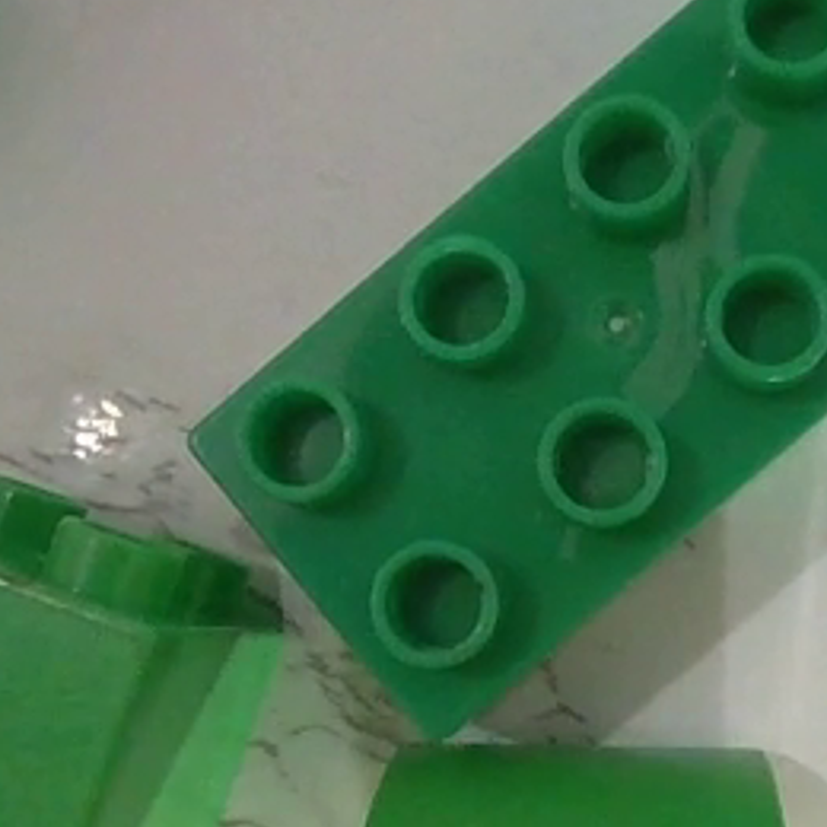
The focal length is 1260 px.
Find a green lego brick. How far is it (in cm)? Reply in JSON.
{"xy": [771, 198], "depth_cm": 9.3}
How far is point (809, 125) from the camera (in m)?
0.093
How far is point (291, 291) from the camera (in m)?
0.118
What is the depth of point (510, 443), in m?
0.093
